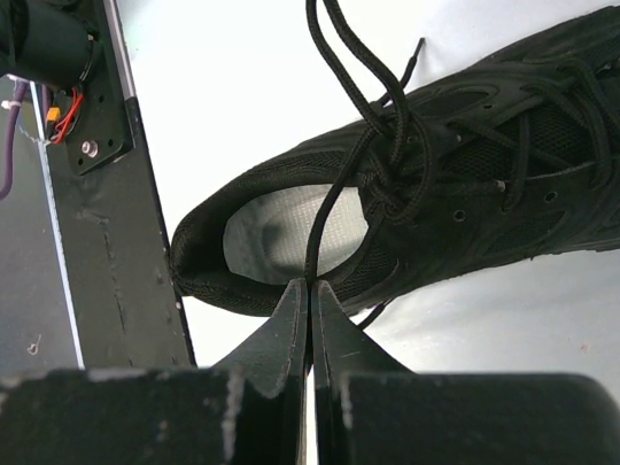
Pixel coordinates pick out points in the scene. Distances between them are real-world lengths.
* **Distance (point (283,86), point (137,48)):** 154 mm
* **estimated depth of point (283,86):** 303 mm
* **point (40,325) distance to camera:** 418 mm
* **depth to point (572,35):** 173 mm
